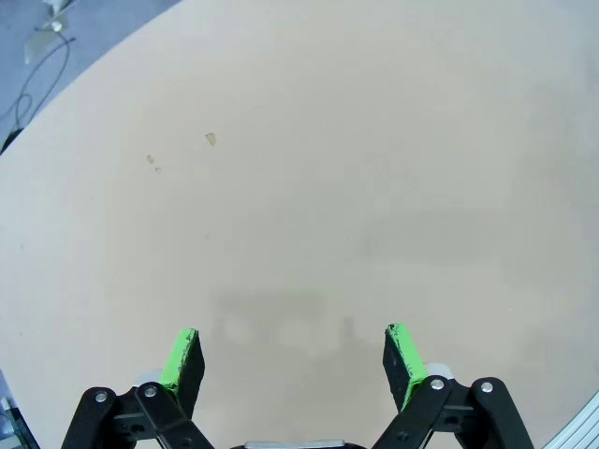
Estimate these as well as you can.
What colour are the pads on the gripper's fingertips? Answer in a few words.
Bright green
Depth of the plain tan tabletop at [299, 168] from the viewer?
25.9 cm
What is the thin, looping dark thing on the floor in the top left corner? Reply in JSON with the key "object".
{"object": "cable"}
the depth at point [403, 173]?
25.5 cm
From where this photo was taken, how far away is point [61, 125]?
27.8 cm
How much is the distance from the plain tan tabletop at [299, 168] to point [61, 125]?
24.8 cm
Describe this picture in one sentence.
A robot gripper with two open fingers is held over a pale, curved-edge tabletop that is empty apart from a few small marks.
